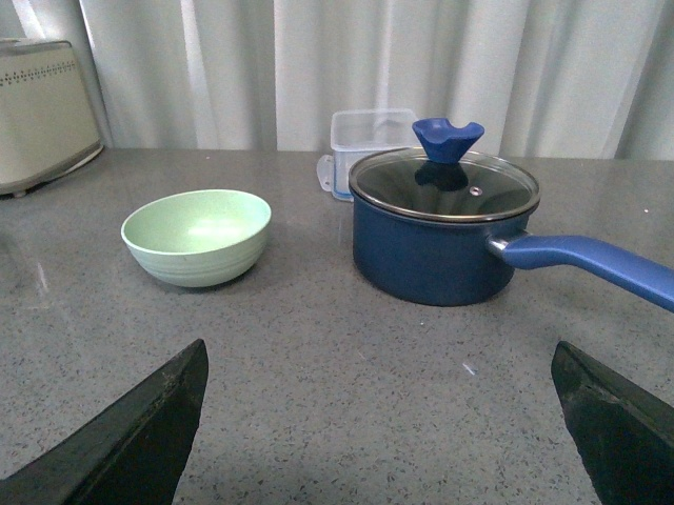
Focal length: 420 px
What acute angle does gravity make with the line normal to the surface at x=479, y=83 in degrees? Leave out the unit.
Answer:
87
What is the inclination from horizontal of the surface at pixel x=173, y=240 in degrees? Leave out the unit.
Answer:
54
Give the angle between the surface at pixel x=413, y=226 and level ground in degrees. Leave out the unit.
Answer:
81
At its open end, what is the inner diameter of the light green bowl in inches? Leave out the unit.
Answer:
5
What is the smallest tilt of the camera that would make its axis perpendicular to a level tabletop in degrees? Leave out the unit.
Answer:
60
